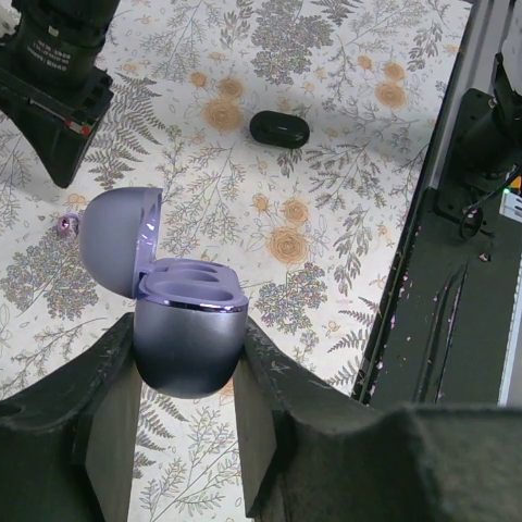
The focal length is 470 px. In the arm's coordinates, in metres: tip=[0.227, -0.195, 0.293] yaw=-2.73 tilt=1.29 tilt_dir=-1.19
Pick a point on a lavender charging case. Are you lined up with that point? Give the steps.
Lavender charging case: at (186, 290)
Going straight down, the gripper lands at: (186, 324)
Gap right in the picture ≈ -0.004 m
Gap up in the picture ≈ -0.005 m (measured in the arm's xy plane; from this camera angle, the point appears above the landing spot)
Picture right, in the arm's axes = (cos(yaw), sin(yaw)) = (cos(-2.73), sin(-2.73)) = (-0.916, -0.400)
Picture up, in the arm's axes = (-sin(yaw), cos(yaw)) = (0.400, -0.916)
Move = gap right × picture right + gap up × picture up = -0.004 × (-0.916, -0.400) + (-0.005) × (0.400, -0.916) = (0.002, 0.006) m
Target = tip + move = (0.227, -0.195) + (0.002, 0.006) = (0.229, -0.189) m
Distance to move = √(0.002² + 0.006²) = 0.006 m
Lined up (within 0.02 m)? 0.006 < 0.02, so yes
